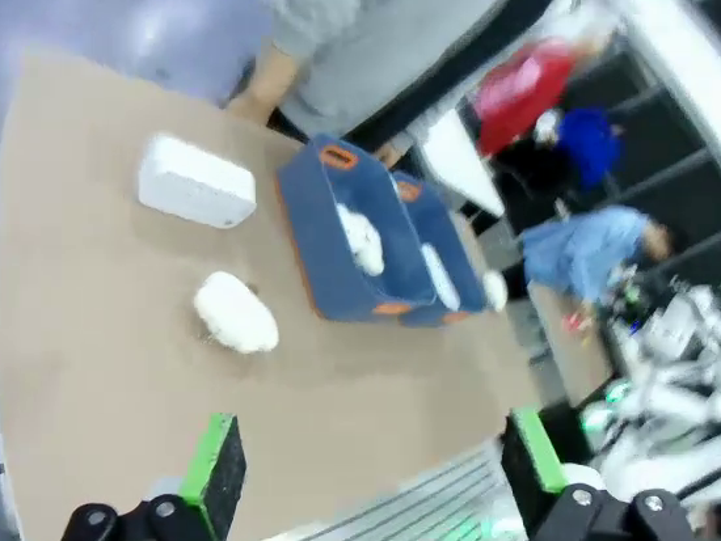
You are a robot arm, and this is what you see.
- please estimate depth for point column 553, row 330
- 198.0 centimeters
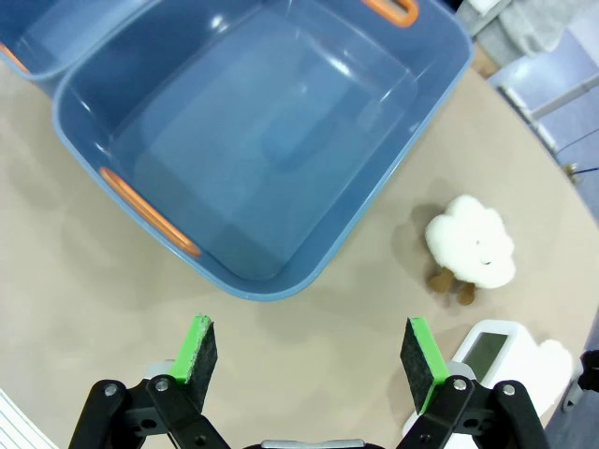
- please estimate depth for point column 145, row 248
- 25.1 centimeters
